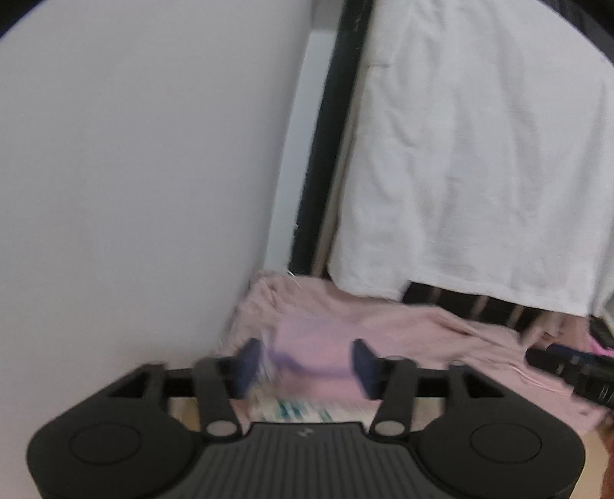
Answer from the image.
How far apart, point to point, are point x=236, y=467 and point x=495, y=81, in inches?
24.4 inches.
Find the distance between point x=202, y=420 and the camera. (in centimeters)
6.1 centimeters.
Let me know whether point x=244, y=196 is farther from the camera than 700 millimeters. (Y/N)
N.
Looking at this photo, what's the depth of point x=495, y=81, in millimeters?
348 millimeters.
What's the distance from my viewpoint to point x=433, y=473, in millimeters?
43 millimeters.
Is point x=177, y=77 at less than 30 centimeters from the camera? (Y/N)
Y.
